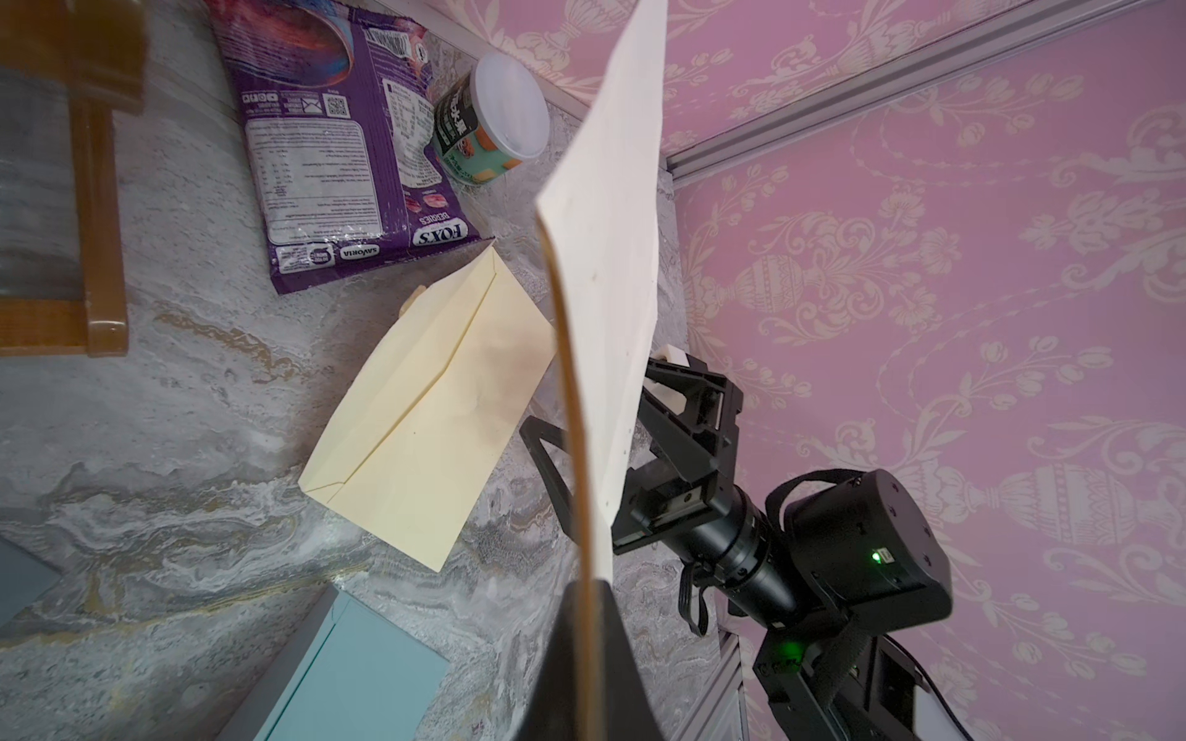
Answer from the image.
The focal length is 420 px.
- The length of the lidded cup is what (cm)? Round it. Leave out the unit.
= 9
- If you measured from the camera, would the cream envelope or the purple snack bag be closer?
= purple snack bag
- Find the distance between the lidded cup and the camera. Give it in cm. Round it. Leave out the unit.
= 29
